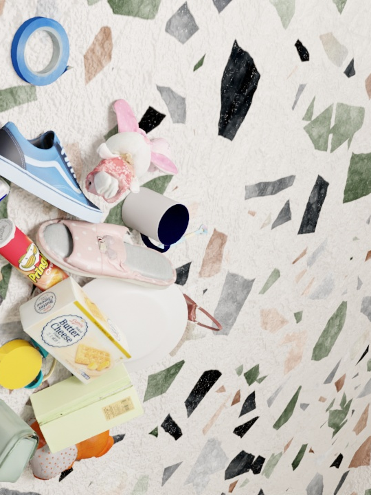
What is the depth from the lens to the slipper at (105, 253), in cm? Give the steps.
Edge pixels: (35, 241), (171, 262)
Real size across the line of sight ≈ 23.1 cm
Size in the image = √((171 − 35)² + (262 − 241)²) = 138 px
Focal length ≈ 630 px
Distance = focal length × real size ÷ size in the image = 630 × 23.1 ÷ 138 = 105.5 cm
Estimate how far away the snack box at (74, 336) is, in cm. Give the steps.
Edge pixels: (41, 292), (108, 371)
Real size across the line of sight ≈ 17.8 cm
Size in the image = √((108 − 41)² + (371 − 292)²) = 104 px
Distance = focal length × real size ÷ size in the image = 630 × 17.8 ÷ 104 = 107.8 cm
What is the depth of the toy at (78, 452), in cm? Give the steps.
Edge pixels: (35, 450), (108, 450)
Real size across the line of sight ≈ 14.4 cm
Size in the image = 108 − 35 = 73 px
Distance = focal length × real size ÷ size in the image = 630 × 14.4 ÷ 73 = 124.3 cm
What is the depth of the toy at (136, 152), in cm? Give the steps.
Edge pixels: (124, 100), (91, 194)
Real size across the line of sight ≈ 15.9 cm
Size in the image = √((124 − 91)² + (194 − 100)²) = 100 px
Distance = focal length × real size ÷ size in the image = 630 × 15.9 ÷ 100 = 100.2 cm
